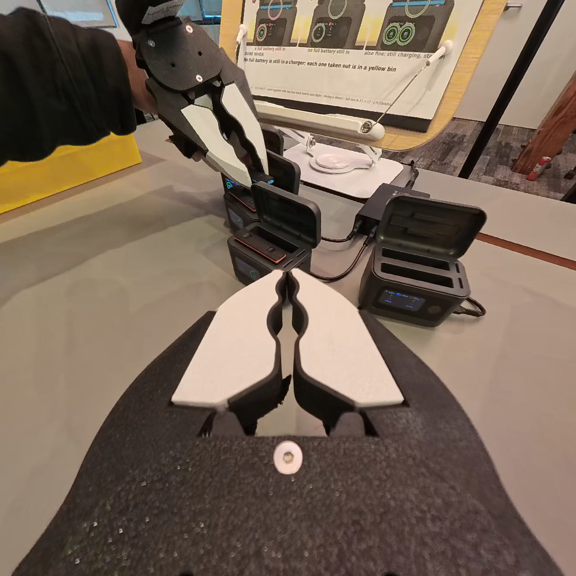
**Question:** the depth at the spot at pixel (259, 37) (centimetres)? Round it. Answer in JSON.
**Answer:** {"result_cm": 32}

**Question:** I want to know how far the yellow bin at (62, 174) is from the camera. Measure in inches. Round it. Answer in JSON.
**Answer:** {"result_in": 15}

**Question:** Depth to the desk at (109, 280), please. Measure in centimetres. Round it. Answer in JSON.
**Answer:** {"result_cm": 27}

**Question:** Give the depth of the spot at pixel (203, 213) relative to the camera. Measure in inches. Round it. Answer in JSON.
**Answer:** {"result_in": 14}

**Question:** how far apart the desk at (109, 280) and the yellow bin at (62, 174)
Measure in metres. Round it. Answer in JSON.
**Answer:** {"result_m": 0.27}

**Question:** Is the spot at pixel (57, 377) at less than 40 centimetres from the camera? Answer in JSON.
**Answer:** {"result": true}

